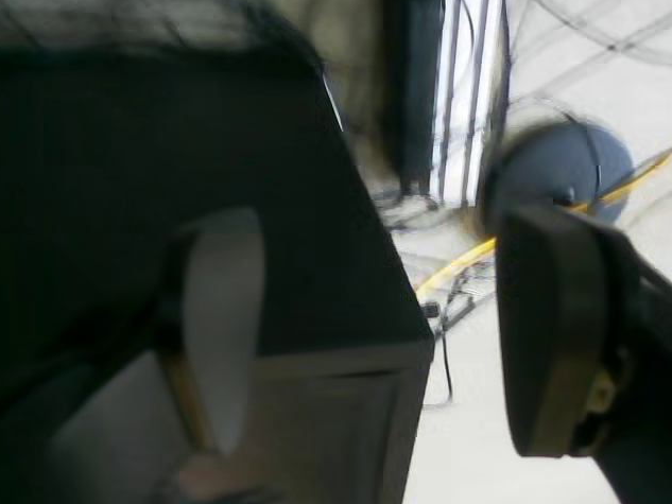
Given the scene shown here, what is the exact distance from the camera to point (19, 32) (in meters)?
0.602

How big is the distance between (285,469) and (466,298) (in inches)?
23.46

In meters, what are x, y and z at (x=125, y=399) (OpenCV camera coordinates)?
(-0.028, 0.020, 0.080)

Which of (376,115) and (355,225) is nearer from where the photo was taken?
(355,225)

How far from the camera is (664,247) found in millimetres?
830

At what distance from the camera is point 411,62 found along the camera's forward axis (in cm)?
60.7

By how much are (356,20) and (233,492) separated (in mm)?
508

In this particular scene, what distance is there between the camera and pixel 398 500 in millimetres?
296

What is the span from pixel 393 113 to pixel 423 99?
0.132 feet

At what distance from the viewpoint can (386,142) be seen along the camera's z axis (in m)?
0.692

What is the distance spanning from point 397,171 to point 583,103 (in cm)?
25.1

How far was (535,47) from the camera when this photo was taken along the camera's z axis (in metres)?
0.663

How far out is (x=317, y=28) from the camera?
62.6 cm

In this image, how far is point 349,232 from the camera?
0.311 meters

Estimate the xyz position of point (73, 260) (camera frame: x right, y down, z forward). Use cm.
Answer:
(-11.9, 0.4, 27.8)

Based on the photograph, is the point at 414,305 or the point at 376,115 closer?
the point at 414,305

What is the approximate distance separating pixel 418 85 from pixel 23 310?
1.566 feet

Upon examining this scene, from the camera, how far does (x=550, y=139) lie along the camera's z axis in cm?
70.1

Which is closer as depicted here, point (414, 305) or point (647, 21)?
point (414, 305)

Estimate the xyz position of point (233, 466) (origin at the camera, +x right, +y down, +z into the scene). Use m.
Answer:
(-0.046, 0.098, 0.263)

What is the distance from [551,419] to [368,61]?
0.611m
